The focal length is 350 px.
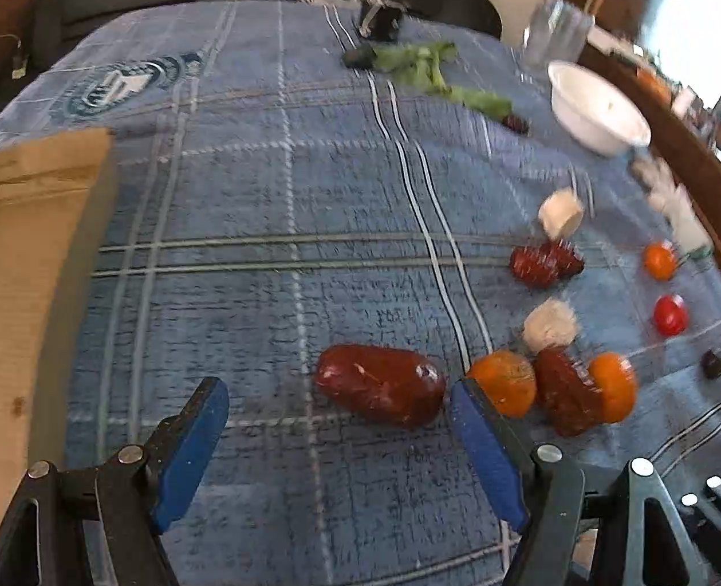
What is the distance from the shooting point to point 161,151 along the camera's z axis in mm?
182

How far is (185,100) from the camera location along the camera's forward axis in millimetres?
217

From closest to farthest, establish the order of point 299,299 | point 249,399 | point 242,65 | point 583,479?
point 583,479 < point 249,399 < point 299,299 < point 242,65

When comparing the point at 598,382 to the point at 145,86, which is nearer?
the point at 598,382

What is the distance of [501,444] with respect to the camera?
0.08 meters

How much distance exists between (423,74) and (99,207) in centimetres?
30.0

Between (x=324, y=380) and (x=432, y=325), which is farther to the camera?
(x=432, y=325)

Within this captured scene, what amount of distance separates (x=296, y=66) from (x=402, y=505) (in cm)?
33.5

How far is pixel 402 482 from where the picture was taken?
4.68 inches

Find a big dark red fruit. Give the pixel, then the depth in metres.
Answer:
[382,385], 0.114 metres

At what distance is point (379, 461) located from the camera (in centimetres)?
12.2

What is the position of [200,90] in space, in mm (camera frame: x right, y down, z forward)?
(-126, -162, 227)

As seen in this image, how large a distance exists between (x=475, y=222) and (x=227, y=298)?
146mm

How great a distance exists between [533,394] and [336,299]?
9.4 cm

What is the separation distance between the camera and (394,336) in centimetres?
15.1

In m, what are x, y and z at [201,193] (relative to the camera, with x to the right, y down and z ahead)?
(-0.086, -0.054, 0.173)

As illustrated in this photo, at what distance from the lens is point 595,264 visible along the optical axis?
0.21 meters

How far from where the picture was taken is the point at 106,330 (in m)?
0.12
